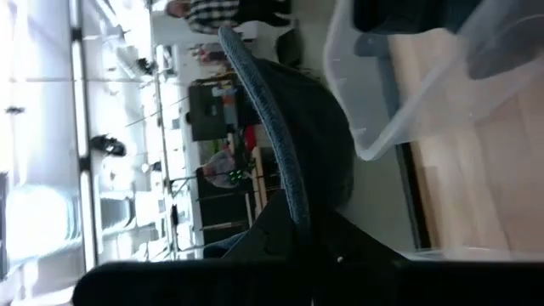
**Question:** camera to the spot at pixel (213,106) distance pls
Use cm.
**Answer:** Roughly 312.8 cm.

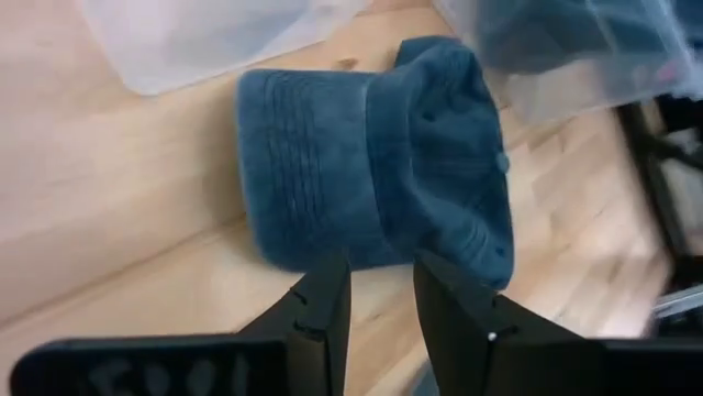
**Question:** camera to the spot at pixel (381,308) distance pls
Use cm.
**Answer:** Roughly 25.1 cm.

